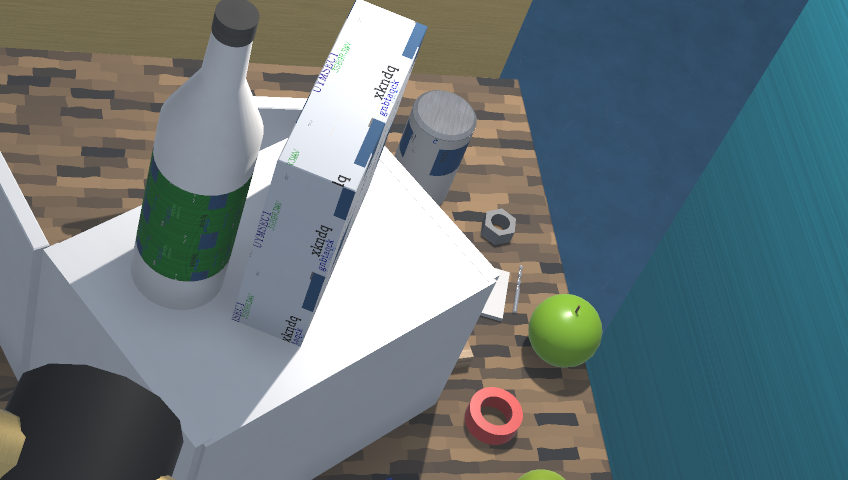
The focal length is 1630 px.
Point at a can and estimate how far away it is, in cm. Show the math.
Position in the image: (436, 140)
Endpoints: (403, 131), (462, 156)
Apparent size = √((462 - 403)² + (156 - 131)²) = 64 px
Actual size ≈ 6.4 cm
Depth = focal length × actual size / apparent size = 1630 × 6.4 / 64 = 163.0 cm
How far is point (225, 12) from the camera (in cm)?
108.8
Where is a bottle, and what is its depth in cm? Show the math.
Position in the image: (200, 170)
Endpoints: (154, 141), (254, 166)
Apparent size = √((254 - 154)² + (166 - 141)²) = 103 px
Actual size ≈ 7.4 cm
Depth = focal length × actual size / apparent size = 1630 × 7.4 / 103 = 117.1 cm
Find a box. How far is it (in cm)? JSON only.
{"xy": [326, 171], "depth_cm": 115.4}
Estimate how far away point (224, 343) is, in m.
1.292
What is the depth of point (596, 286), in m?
2.762
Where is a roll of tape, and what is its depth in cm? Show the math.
Position in the image: (499, 403)
Endpoints: (470, 402), (517, 429)
Apparent size = √((517 - 470)² + (429 - 402)²) = 54 px
Actual size ≈ 5.1 cm
Depth = focal length × actual size / apparent size = 1630 × 5.1 / 54 = 153.9 cm
